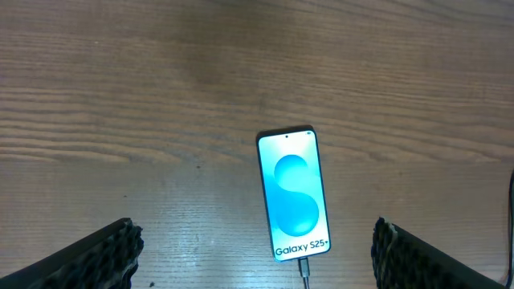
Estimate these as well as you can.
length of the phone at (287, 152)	16 centimetres
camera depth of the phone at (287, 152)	32 centimetres
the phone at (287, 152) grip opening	7 centimetres
